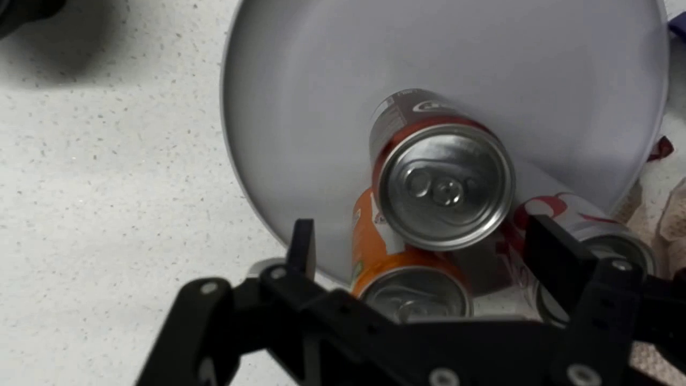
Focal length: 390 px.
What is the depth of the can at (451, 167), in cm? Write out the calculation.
Physical span ≈ 5.4 cm
Edge pixels: (372, 173), (510, 164)
Span in pixels = √((510 − 372)² + (173 − 164)²) = 138 px
Depth = focal length × physical span ÷ span in pixels = 390 × 5.4 ÷ 138 = 15.3 cm
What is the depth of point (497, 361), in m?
0.081
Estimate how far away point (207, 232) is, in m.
0.283
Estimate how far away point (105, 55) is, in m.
0.241
